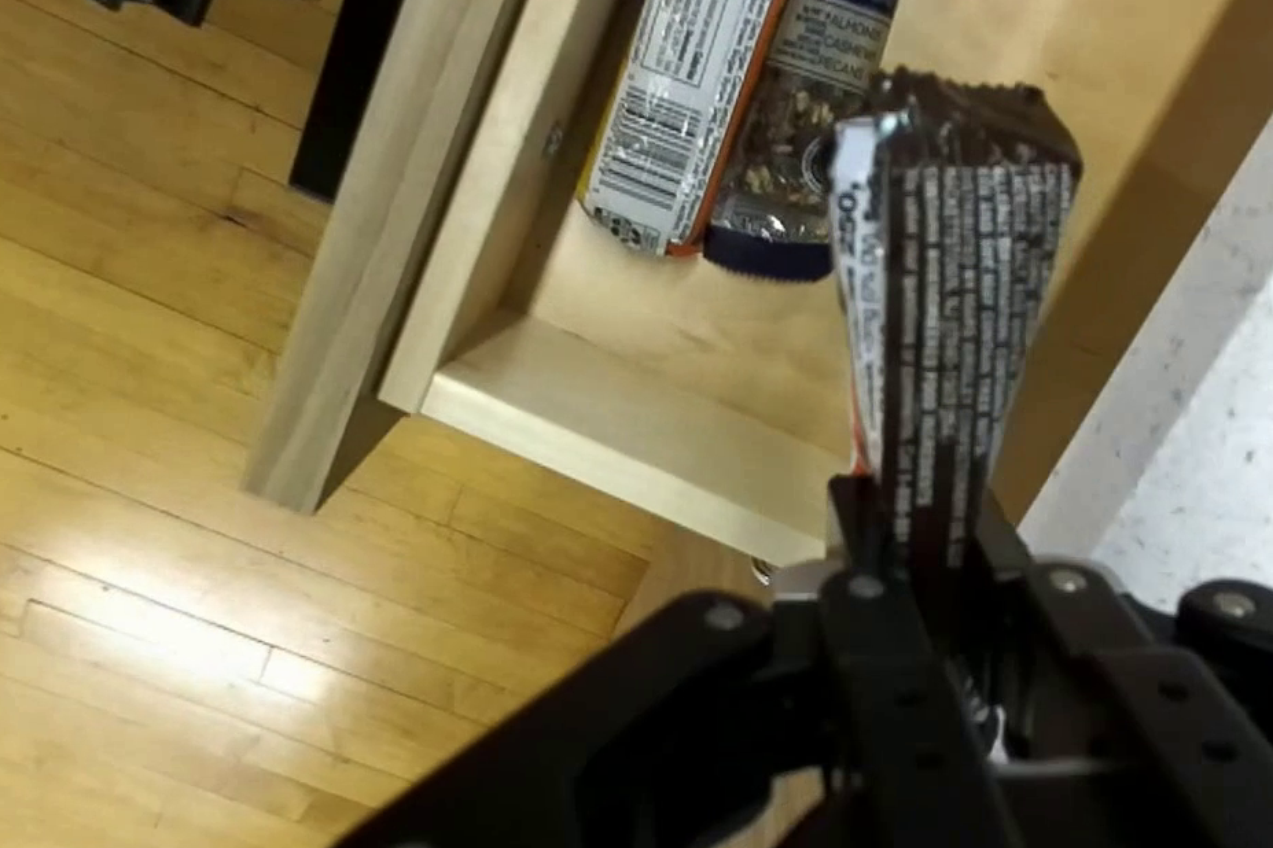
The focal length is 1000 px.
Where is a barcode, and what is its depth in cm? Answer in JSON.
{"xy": [654, 135], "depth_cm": 31.1}
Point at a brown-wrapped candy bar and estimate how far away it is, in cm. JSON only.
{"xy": [959, 169], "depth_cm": 12.1}
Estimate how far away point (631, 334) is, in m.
0.36
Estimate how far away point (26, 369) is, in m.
1.08
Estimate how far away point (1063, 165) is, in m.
0.12
